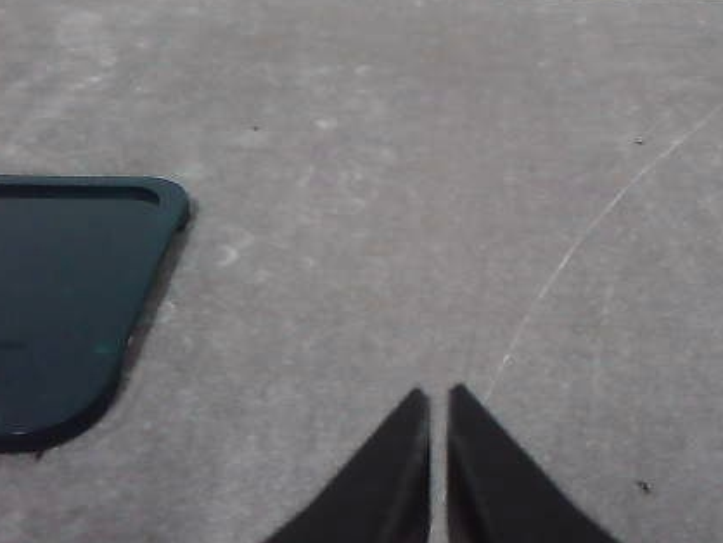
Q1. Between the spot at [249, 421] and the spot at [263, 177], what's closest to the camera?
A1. spot at [249, 421]

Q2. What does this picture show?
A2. A worn grey surface with a long pale scratch, part of a dark, tray-like object with a raised rim at the left, and dark gripper fingertips at the bottom.

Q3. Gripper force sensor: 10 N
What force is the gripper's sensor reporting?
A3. 10 N

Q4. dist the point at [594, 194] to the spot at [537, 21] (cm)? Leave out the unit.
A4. 26.6

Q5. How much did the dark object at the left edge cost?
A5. Can't tell from the photo.

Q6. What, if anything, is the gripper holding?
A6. Nothing.

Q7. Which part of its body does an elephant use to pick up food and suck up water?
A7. An elephant uses its trunk.

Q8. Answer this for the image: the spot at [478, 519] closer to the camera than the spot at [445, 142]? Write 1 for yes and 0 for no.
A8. 1

